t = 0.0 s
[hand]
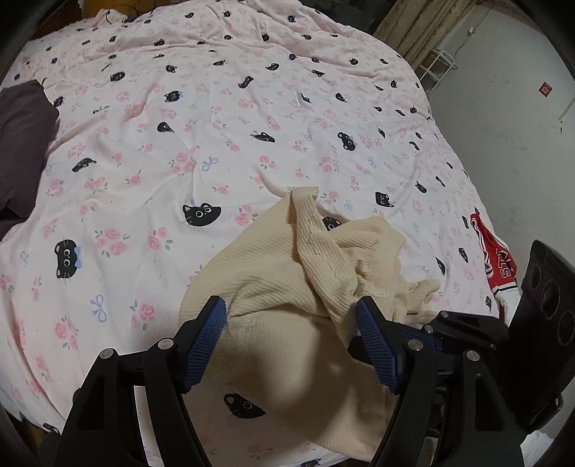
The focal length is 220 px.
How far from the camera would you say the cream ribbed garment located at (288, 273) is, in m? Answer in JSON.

{"answer_m": 0.132}

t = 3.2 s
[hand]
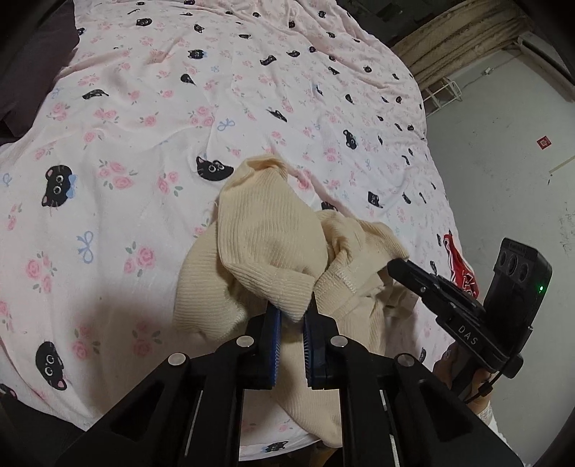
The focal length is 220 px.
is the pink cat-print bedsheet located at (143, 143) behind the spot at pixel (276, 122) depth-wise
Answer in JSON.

{"answer": false}

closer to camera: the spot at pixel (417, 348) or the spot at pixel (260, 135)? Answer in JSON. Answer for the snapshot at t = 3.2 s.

{"answer": "spot at pixel (260, 135)"}

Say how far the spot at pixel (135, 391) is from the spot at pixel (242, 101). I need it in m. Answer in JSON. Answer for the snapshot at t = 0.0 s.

{"answer_m": 0.370}

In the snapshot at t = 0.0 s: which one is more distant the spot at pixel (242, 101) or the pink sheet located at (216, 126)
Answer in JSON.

{"answer": "spot at pixel (242, 101)"}

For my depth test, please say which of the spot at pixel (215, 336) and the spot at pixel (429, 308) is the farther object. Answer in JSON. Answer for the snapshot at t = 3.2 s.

{"answer": "spot at pixel (429, 308)"}

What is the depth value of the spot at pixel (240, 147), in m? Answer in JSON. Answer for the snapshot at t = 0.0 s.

{"answer_m": 0.233}

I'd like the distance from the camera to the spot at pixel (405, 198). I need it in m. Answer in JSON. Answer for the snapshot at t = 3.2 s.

{"answer_m": 0.375}

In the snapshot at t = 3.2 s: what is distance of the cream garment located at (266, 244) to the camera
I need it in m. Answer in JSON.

{"answer_m": 0.121}

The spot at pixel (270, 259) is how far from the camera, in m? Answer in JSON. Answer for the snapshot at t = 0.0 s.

{"answer_m": 0.137}

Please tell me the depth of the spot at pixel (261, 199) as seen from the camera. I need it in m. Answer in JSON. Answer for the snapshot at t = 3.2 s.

{"answer_m": 0.137}

